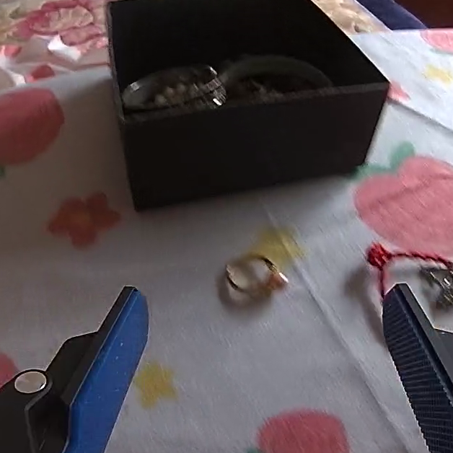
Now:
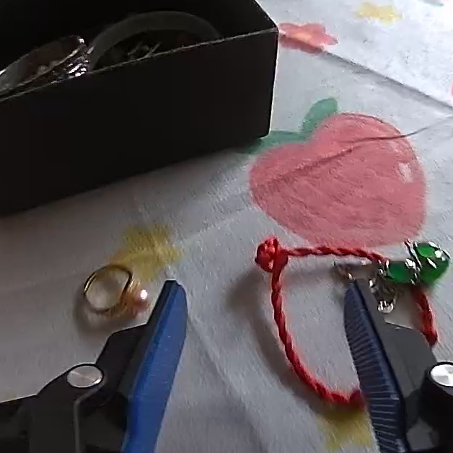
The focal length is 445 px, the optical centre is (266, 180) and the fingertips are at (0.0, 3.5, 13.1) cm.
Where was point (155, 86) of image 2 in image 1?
[289, 119]
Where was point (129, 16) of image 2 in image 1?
[248, 56]
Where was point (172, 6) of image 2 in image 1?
[289, 53]
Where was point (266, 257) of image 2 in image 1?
[375, 256]
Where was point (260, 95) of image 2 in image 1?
[365, 135]
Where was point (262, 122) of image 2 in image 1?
[361, 156]
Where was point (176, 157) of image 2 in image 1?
[293, 177]
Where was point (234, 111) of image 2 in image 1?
[344, 146]
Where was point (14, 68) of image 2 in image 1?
[144, 86]
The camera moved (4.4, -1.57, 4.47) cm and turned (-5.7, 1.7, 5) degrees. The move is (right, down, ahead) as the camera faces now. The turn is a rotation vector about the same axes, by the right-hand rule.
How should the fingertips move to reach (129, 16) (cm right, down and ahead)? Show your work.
Same point in image 1: (248, 56)
Lens distortion: too large to triangulate
Depth by eye: about 21.7 cm
Right of the camera: about -7.3 cm
Down from the camera: about -8.7 cm
Offset = (right, down, depth) - fingertips = (-7.3, -8.7, 21.7) - (0.0, 3.5, 13.1) = (-7.3, -12.2, 8.6) cm
Between the fingers? no
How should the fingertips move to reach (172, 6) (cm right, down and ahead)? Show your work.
Same point in image 1: (289, 53)
Lens distortion: too large to triangulate
Depth by eye: about 23.4 cm
Right of the camera: about -5.3 cm
Down from the camera: about -9.9 cm
Offset = (right, down, depth) - fingertips = (-5.3, -9.9, 23.4) - (0.0, 3.5, 13.1) = (-5.3, -13.4, 10.3) cm
Between the fingers? no
